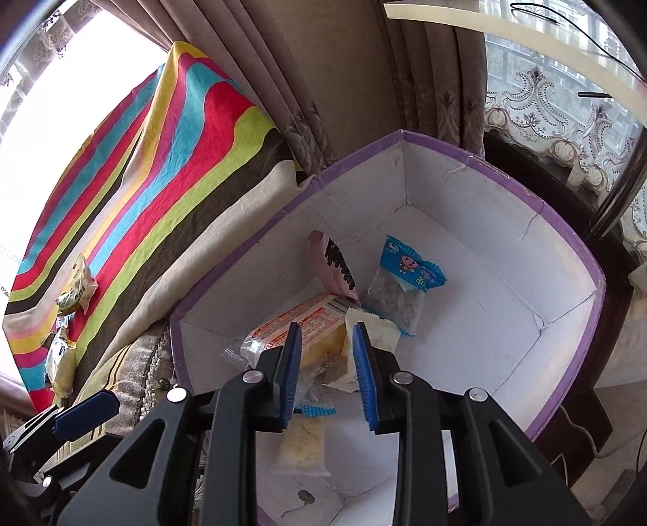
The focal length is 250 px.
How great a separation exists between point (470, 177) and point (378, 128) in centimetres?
68.1

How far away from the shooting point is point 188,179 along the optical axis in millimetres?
256

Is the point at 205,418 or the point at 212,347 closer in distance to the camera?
the point at 205,418

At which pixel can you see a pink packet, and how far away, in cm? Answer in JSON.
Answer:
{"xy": [334, 267], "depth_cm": 23.8}

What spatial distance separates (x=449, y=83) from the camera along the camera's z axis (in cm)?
42.0

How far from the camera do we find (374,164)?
232mm

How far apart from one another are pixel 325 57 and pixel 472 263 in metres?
0.60

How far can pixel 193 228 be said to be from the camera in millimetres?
207

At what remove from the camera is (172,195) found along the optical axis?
25.6 cm

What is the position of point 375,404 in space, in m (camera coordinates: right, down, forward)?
(0.017, 0.045, 0.073)

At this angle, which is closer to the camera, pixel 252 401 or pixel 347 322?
pixel 252 401

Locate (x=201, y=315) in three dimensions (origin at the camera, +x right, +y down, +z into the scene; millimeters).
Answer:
(-125, 47, 227)

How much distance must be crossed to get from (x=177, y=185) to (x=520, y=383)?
45.1cm

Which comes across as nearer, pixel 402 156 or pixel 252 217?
pixel 252 217

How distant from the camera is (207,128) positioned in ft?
0.82

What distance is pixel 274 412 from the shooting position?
0.07 metres

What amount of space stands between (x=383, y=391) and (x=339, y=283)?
0.16 meters

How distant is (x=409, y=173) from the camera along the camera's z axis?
0.26 meters

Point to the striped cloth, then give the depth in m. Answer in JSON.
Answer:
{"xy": [162, 162], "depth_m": 0.306}

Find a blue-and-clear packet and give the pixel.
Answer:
(404, 287)

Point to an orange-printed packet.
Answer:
(303,320)

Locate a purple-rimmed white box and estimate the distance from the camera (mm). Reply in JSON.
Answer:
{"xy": [526, 251], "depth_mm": 178}
